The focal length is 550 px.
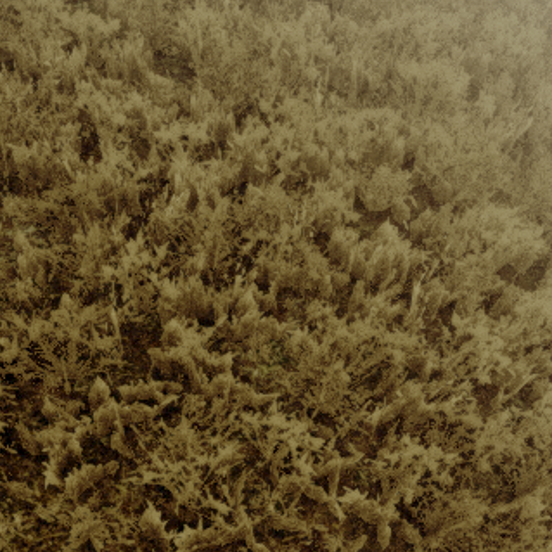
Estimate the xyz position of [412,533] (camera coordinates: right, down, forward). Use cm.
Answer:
(82, 156, 305)

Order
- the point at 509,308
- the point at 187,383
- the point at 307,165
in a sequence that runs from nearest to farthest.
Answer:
the point at 187,383 < the point at 509,308 < the point at 307,165

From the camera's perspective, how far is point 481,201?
4.90m

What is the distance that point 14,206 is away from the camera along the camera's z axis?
429 cm

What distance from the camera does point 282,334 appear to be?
13.2ft

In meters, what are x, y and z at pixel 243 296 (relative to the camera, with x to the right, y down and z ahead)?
(-0.20, 0.18, 4.02)

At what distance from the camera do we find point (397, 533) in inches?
127

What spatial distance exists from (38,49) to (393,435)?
13.4ft

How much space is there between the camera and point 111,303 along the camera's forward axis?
158 inches

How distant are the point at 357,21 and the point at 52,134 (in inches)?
135

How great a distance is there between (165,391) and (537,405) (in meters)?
2.63

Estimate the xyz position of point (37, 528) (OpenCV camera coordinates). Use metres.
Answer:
(-1.28, 1.39, 3.04)

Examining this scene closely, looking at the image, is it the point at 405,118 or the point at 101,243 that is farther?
the point at 405,118

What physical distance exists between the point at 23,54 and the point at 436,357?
3.77 metres

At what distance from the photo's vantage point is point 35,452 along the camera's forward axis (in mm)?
3265

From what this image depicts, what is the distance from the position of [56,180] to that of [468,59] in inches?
185

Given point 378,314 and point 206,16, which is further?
point 206,16

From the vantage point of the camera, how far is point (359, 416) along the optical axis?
135 inches

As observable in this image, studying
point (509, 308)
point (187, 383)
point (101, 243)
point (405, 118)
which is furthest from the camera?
point (405, 118)

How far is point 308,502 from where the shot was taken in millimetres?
3313

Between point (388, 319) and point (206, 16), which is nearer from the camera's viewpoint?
point (388, 319)

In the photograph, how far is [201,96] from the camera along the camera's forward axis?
4.99 meters

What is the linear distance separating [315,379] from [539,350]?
1.91 m
